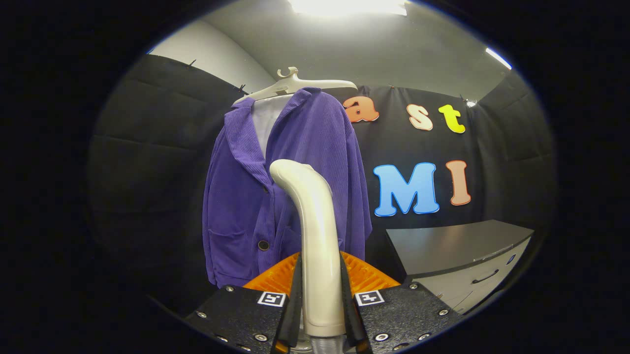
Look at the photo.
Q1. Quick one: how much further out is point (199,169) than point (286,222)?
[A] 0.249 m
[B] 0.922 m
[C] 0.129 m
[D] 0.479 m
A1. D

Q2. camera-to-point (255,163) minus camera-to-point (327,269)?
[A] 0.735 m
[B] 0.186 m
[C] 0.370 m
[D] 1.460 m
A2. B

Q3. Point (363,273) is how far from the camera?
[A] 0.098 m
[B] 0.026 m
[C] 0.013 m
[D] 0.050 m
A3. A

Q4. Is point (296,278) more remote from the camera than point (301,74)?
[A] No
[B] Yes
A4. A

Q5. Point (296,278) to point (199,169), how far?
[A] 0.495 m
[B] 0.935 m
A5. B

